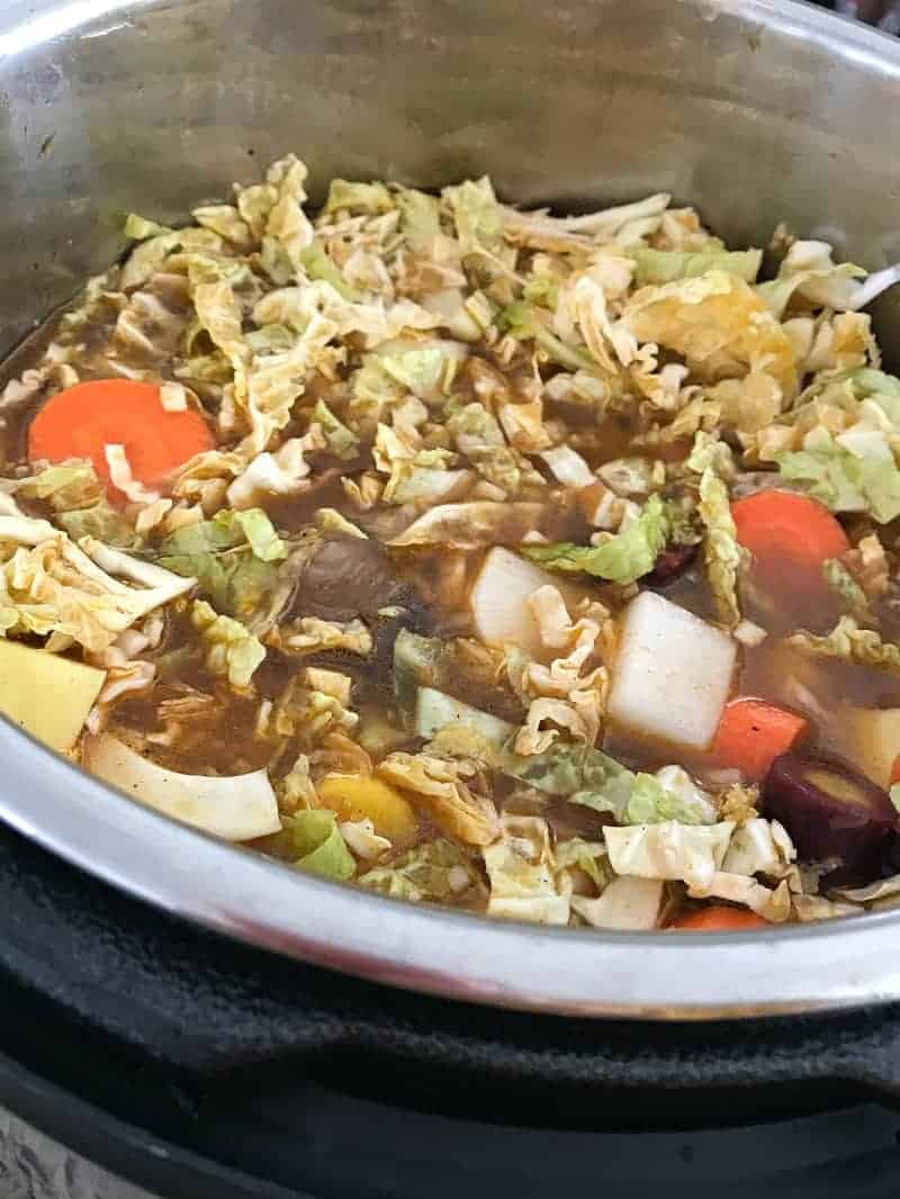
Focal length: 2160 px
Along its longest axis, the cooked vegetable chunk seen at (187, 793) measures 3 centimeters.
The overall length of the green cabbage piece seen at (610, 784) works out to 4 centimeters.
Comparing how far the carrot slice seen at (117, 424) and the cooked vegetable chunk seen at (187, 793) are from the camera, the nearer is the cooked vegetable chunk.
A grasp on the potato chunk seen at (669, 674) requires a jaw opening of about 2 centimeters.
The estimate for the length of the carrot slice seen at (117, 424) is 4 centimeters.
The potato chunk seen at (669, 674) appears at a camera distance of 41 centimeters.
